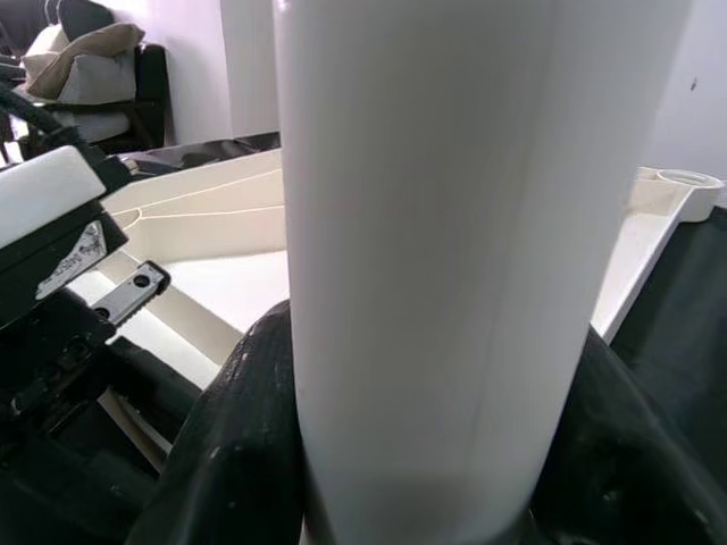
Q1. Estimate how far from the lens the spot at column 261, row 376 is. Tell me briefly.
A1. 0.061 m or so.

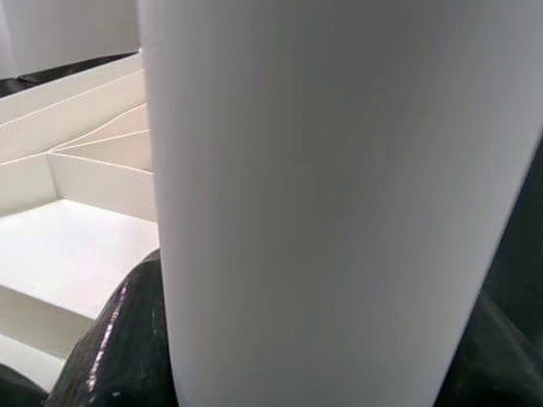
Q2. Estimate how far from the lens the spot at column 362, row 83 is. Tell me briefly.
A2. 0.045 m or so.

